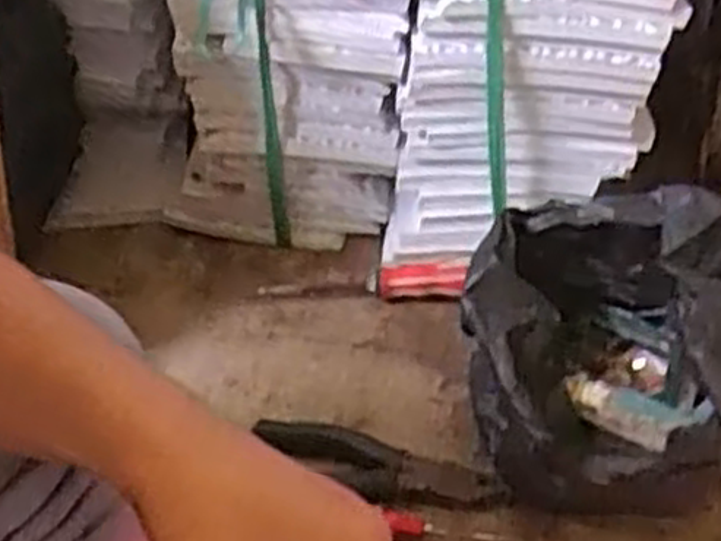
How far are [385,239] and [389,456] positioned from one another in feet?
0.596

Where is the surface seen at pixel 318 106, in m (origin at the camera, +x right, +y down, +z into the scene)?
(-0.027, -0.107, 0.685)

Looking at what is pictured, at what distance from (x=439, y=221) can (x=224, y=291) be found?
155 millimetres

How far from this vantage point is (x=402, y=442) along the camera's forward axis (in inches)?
24.22

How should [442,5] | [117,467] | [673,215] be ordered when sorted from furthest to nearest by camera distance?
[442,5] > [673,215] > [117,467]

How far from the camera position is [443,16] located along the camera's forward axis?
2.063 ft

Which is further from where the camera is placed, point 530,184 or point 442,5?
point 530,184

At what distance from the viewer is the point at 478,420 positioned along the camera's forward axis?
0.599m

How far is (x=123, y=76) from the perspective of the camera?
781mm

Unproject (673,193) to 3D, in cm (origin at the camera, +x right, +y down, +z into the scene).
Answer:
(16.6, -4.1, 55.1)

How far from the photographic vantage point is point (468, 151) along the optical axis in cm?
69.2

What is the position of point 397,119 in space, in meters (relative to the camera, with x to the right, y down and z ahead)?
(0.024, -0.098, 0.683)

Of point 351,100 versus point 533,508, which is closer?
point 533,508

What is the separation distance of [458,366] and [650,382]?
0.131m

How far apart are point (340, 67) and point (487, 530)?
298 mm

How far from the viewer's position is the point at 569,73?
650 millimetres

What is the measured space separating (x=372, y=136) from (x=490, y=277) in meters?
0.176

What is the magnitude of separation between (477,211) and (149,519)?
0.381 m

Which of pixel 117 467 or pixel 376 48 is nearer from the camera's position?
pixel 117 467

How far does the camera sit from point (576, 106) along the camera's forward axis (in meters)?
0.667

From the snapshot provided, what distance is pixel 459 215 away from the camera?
0.710m

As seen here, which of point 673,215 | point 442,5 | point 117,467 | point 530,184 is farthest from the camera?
point 530,184

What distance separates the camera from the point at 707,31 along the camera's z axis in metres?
0.749
